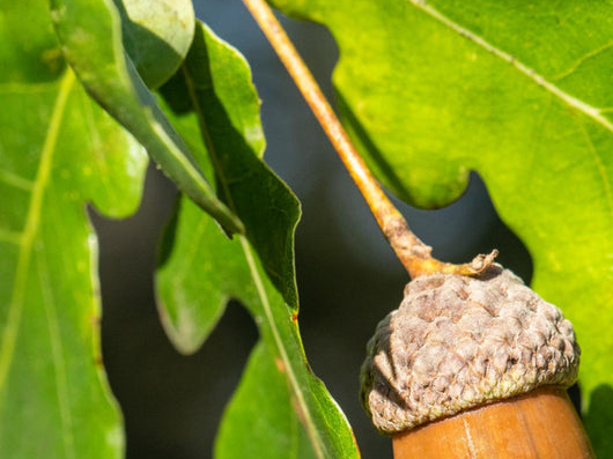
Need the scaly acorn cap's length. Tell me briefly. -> It measures roughly 1.7 cm.
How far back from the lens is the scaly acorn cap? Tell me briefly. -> About 13.2 cm.
